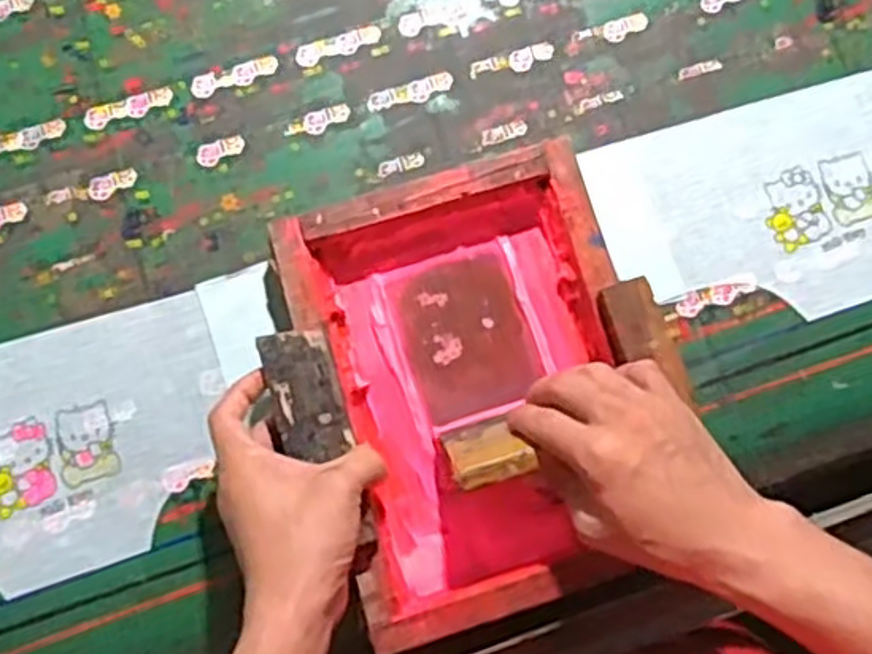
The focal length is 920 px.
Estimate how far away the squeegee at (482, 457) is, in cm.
54.0
